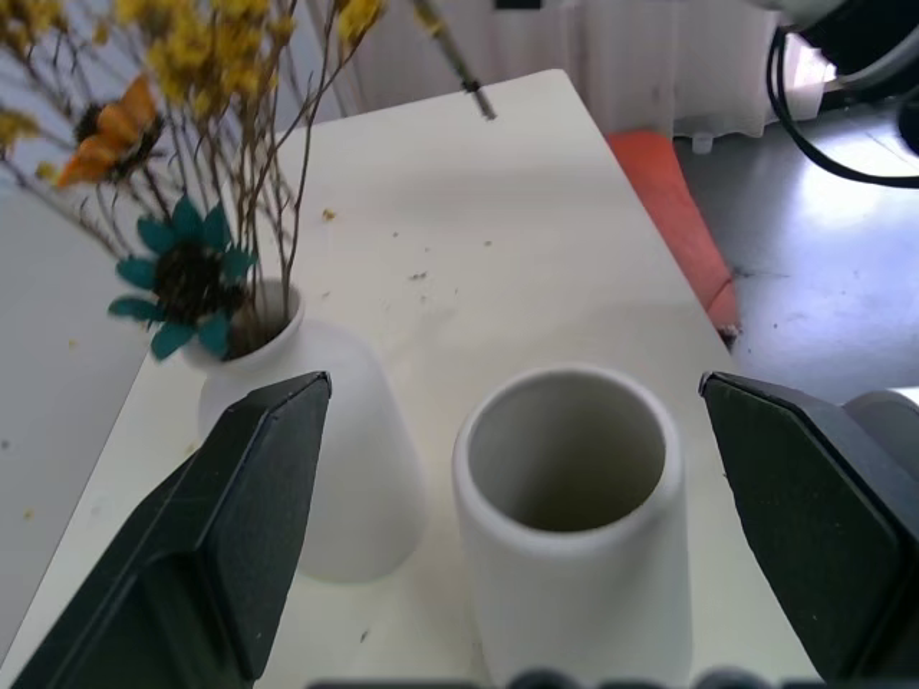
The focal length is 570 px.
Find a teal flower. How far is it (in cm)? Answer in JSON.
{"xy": [193, 276], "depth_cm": 16.2}
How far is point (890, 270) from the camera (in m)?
1.258
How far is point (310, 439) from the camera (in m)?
0.095
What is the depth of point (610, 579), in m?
0.129
